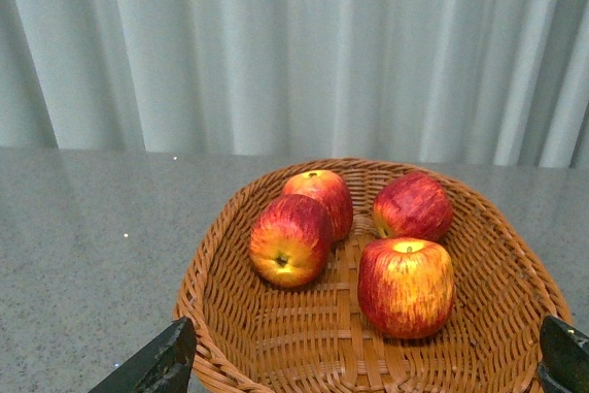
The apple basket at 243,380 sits 10.7 cm from the gripper's fingertips.
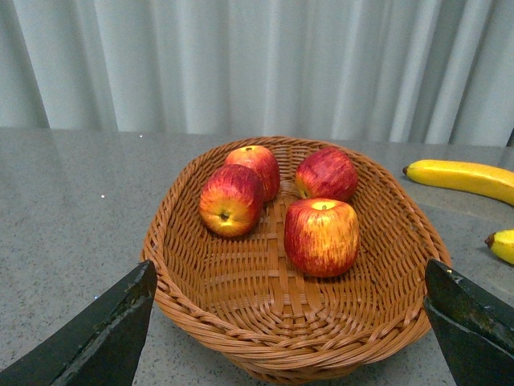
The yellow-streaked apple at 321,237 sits 16.5 cm from the gripper's fingertips.
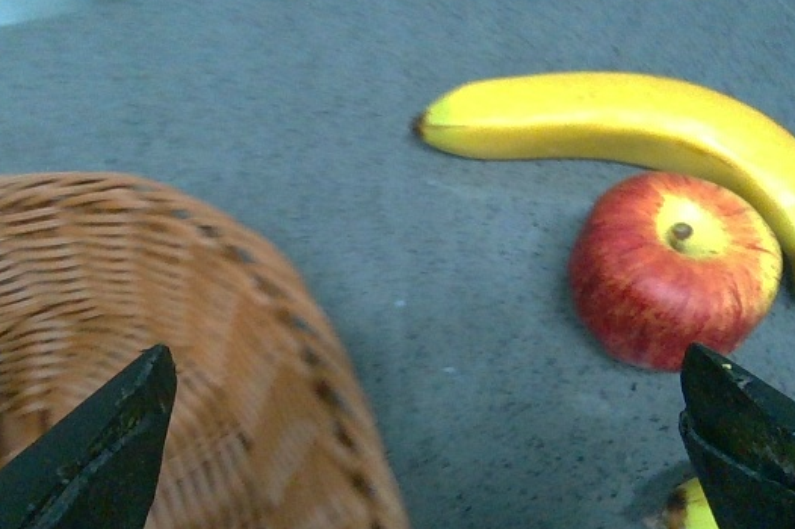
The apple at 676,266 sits 13.5 cm from the gripper's fingertips.
